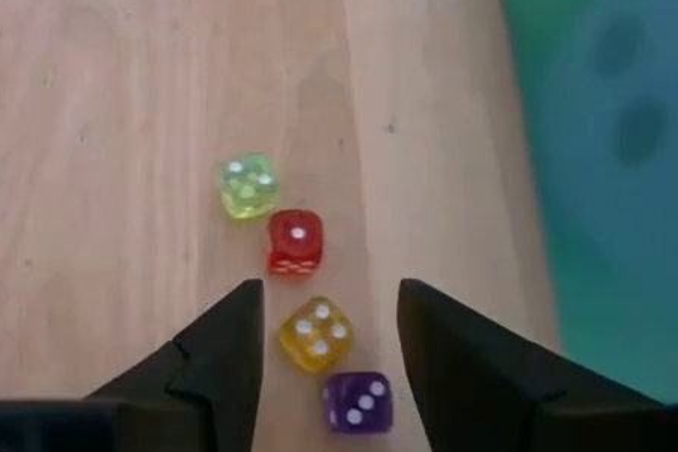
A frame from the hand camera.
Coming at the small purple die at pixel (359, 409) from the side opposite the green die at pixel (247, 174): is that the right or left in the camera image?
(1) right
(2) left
(1) right

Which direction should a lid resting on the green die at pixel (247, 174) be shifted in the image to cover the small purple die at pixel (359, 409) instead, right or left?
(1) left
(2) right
(2) right

